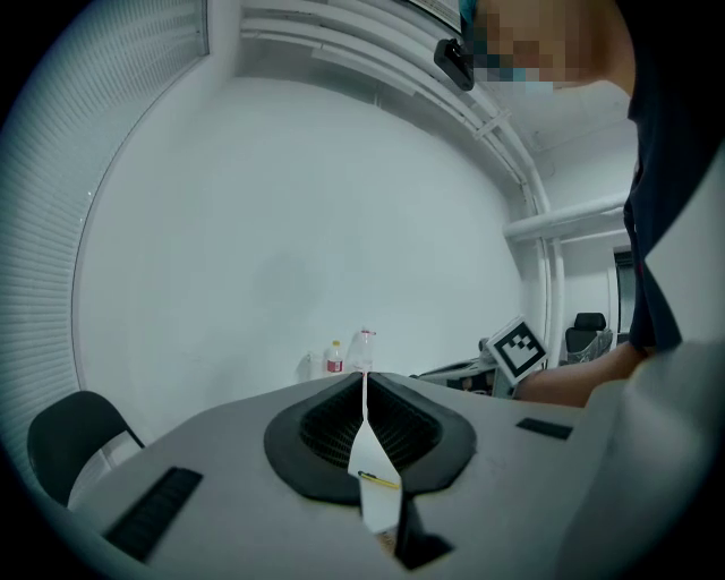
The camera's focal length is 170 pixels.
Query: What's the depth of the spot at pixel [349, 356] in this frame? I need it in cm. Number only.
Result: 76.3
Query: I'm wondering how far the spot at pixel [477, 272] is from the spot at pixel [349, 356]. I need it in cm. Number only.
Result: 118.6
Query: Depth of the spot at pixel [477, 272] from the viewer? I need it in cm. Number only.
Result: 123.4
Query: 200 centimetres — is the spot at pixel [432, 204] closer than that to the camera?
Result: Yes.
Query: From the camera's point of view, is the spot at pixel [428, 194] more than 57 centimetres away?
Result: Yes.
